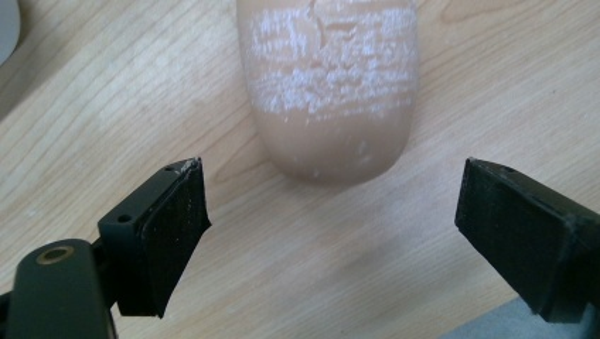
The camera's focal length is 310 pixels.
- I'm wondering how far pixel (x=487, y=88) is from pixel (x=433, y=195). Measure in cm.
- 4.7cm
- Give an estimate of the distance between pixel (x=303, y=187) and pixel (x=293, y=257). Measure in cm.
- 3.5cm
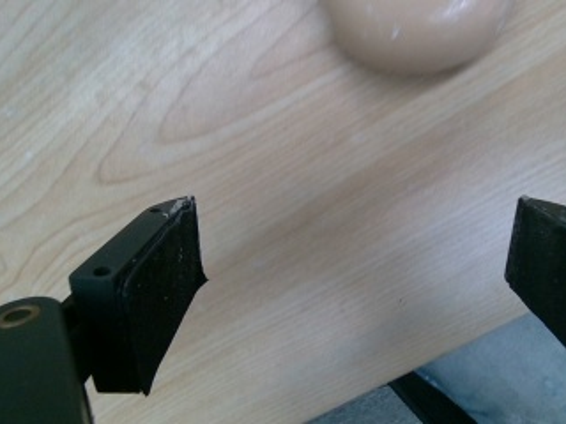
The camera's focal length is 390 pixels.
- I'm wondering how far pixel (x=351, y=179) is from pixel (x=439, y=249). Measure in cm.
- 4.2cm
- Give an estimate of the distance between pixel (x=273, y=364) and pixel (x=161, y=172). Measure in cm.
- 8.9cm
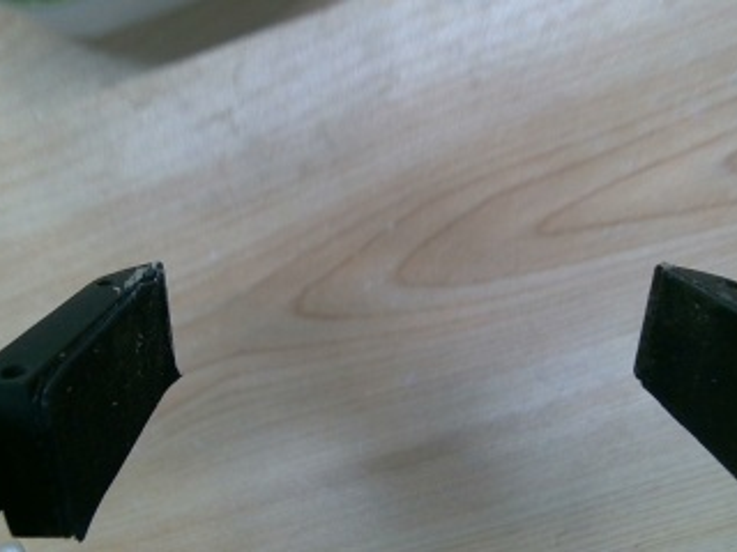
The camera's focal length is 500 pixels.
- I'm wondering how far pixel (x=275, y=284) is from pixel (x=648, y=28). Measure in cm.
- 11.5cm
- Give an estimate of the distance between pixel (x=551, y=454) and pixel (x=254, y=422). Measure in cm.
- 8.5cm
